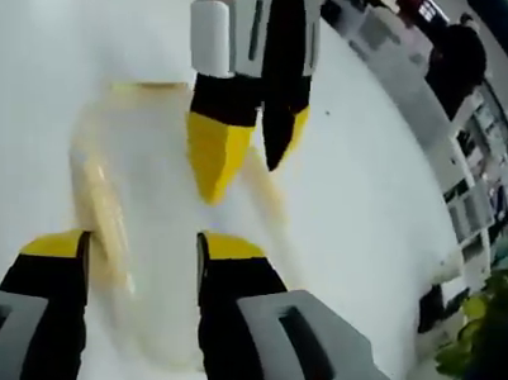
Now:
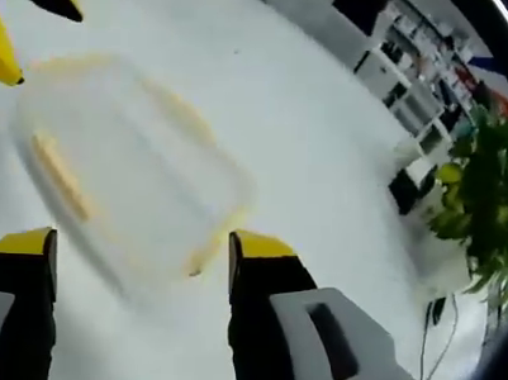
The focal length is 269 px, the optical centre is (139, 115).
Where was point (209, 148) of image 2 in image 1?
[272, 223]
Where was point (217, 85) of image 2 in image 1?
[301, 150]
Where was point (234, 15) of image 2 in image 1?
[334, 71]
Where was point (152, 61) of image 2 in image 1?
hidden
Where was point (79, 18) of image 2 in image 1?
moved
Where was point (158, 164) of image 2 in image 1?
[215, 228]
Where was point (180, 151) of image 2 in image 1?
[242, 219]
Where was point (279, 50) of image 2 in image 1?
[368, 121]
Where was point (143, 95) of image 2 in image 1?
hidden
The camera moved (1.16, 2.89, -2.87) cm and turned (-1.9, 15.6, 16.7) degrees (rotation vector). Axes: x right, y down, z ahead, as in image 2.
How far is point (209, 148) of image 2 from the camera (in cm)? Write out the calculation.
Match in image 1: (272, 223)
Lens distortion: too large to triangulate
Estimated depth ≈ 28.4 cm
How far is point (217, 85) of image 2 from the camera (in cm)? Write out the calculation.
Match in image 1: (301, 150)
Lens distortion: too large to triangulate
Estimated depth ≈ 37.5 cm
